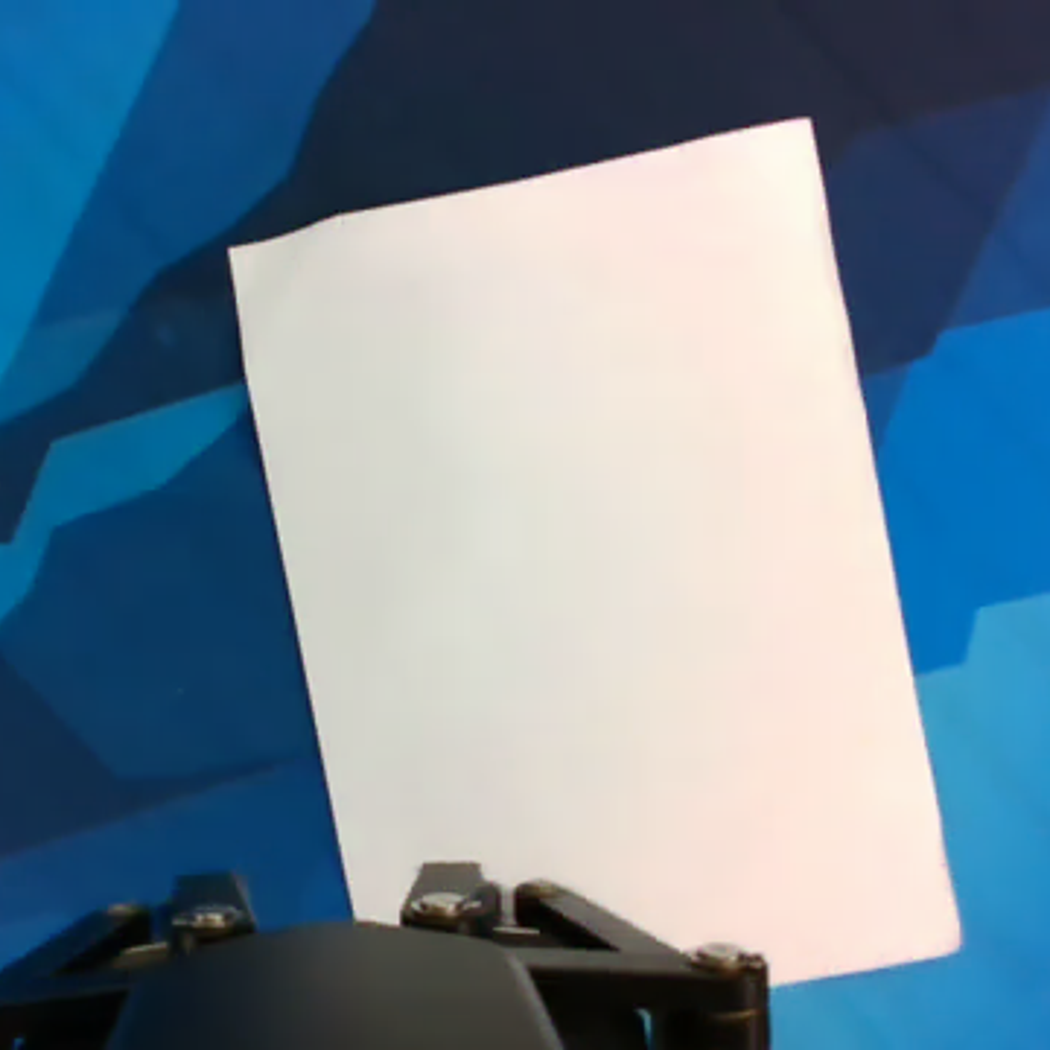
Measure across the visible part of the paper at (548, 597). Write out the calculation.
Real size ≈ 21.0 cm
Edges: (302, 643), (884, 535)
Size in pixels = √((884 - 302)² + (643 - 535)²) = 592 px
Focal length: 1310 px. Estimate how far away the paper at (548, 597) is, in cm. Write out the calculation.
Depth = focal length × real size / size in pixels = 1310 × 21.0 / 592 = 46.5 cm
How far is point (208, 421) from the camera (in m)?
0.477
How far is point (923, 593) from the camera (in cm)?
46.8
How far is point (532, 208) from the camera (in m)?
0.467
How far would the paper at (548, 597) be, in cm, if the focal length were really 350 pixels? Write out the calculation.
Depth = focal length × real size / size in pixels = 350 × 21.0 / 592 = 12.4 cm
